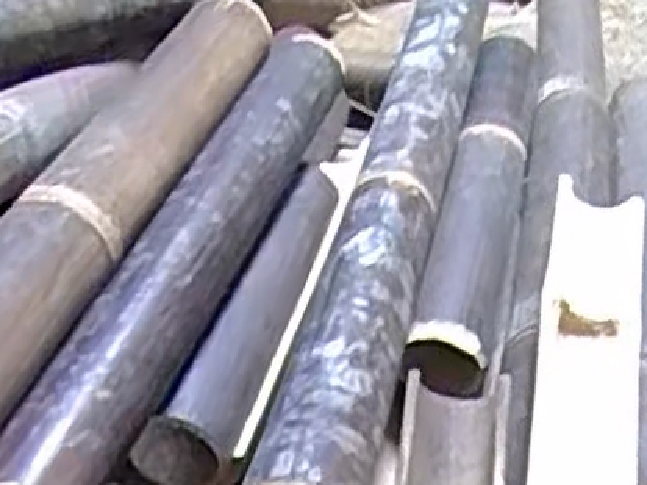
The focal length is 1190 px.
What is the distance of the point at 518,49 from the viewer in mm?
1054

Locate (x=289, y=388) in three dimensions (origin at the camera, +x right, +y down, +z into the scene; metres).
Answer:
(-0.018, 0.080, 0.653)

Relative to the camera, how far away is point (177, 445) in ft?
2.216

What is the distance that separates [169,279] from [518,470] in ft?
0.744

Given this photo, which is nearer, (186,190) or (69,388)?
(69,388)

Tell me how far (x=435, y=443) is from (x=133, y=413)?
194 millimetres

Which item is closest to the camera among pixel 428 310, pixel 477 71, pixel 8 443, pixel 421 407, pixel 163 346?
pixel 8 443

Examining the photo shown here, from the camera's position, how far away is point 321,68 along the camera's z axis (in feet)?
2.838

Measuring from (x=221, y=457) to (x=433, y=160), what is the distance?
299mm

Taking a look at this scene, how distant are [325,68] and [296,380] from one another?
294mm

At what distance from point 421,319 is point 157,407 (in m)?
0.205

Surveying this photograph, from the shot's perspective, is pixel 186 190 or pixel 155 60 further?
pixel 155 60

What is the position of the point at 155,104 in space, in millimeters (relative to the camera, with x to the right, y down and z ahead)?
(-108, -89, 761)

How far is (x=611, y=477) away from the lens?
0.687m

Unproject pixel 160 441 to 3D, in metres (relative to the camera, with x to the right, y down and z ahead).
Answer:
(-0.092, 0.113, 0.673)

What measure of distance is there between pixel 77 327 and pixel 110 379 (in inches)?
1.47

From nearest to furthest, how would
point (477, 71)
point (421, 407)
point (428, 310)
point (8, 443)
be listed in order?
point (8, 443) < point (421, 407) < point (428, 310) < point (477, 71)

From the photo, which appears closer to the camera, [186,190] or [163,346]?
[163,346]

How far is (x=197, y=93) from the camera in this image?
793 mm

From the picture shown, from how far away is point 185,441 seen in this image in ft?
2.212

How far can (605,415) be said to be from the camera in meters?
0.726

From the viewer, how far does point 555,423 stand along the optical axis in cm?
71.8

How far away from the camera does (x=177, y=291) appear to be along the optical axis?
0.669 m
